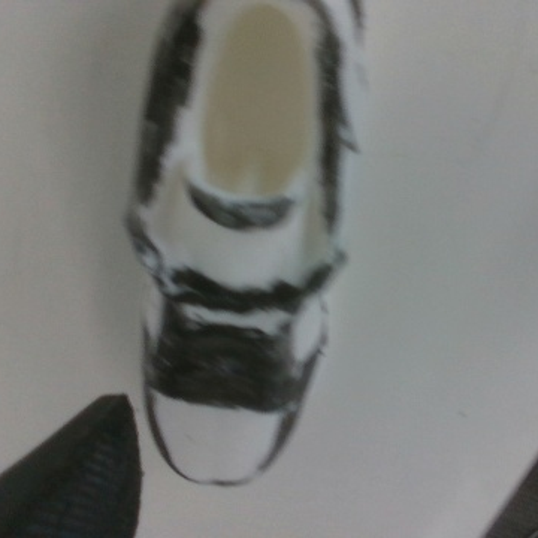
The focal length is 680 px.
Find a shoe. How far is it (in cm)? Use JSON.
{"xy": [235, 311], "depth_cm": 15.7}
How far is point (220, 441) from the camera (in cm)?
20.1
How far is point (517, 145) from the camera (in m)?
0.203
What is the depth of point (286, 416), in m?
0.200
